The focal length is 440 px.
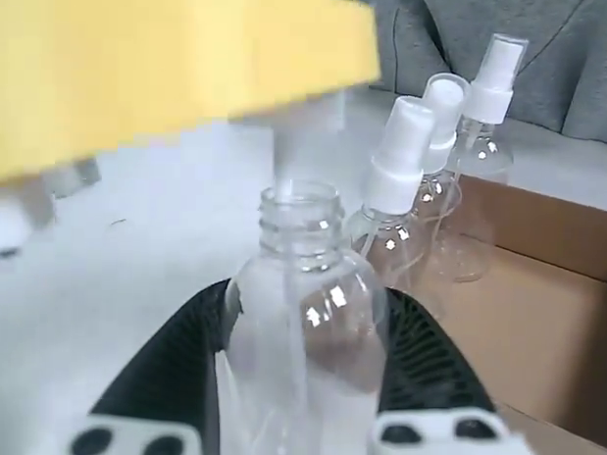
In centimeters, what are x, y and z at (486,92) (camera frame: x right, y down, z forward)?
(9.7, -7.2, 23.4)

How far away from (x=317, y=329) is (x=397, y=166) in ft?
0.260

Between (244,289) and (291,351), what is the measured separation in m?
0.021

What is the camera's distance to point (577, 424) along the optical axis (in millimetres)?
228

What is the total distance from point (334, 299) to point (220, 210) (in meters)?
0.276

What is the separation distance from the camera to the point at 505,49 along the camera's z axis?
22.4 centimetres

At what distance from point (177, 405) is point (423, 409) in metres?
0.046

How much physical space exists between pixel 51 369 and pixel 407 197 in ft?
0.741

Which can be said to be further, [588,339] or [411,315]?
[588,339]

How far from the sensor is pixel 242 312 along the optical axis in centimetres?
11.8

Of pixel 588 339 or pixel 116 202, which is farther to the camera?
pixel 116 202

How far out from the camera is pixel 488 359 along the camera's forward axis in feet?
0.841

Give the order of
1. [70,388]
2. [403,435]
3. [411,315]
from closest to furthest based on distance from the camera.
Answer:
[403,435] → [411,315] → [70,388]

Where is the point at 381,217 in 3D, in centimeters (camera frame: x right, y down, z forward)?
(3.3, -0.4, 18.7)

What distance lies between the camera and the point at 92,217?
0.376 m

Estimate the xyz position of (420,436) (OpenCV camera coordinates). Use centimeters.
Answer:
(2.0, 3.5, 7.4)

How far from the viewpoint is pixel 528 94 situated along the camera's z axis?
0.423 m

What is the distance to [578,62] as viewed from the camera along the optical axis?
35.9 centimetres

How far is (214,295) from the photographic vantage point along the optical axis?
12.7cm

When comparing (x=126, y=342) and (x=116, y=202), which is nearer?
(x=126, y=342)

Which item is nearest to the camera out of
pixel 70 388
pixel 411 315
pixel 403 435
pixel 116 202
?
pixel 403 435

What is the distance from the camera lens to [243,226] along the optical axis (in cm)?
35.8

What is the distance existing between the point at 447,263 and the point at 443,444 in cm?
24.5
